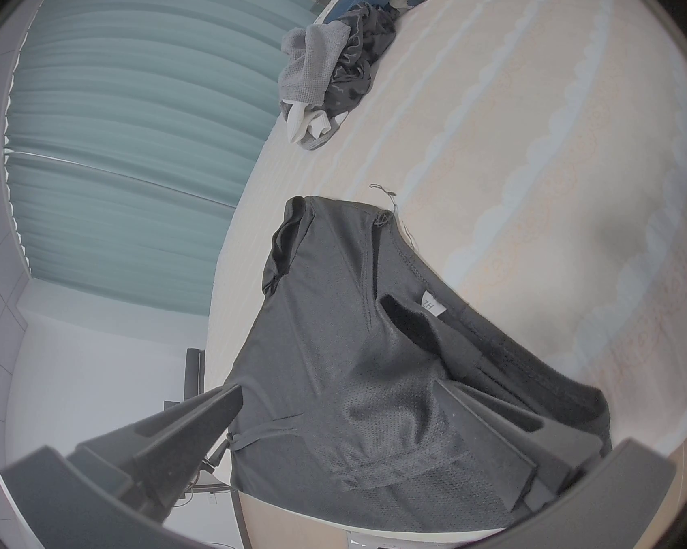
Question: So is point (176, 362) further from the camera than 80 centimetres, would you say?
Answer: yes

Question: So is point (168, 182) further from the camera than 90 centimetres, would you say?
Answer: yes

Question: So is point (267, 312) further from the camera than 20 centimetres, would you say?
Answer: yes

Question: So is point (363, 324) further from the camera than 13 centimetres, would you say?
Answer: yes

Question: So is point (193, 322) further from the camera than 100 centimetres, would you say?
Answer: yes

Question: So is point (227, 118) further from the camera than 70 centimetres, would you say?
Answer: yes

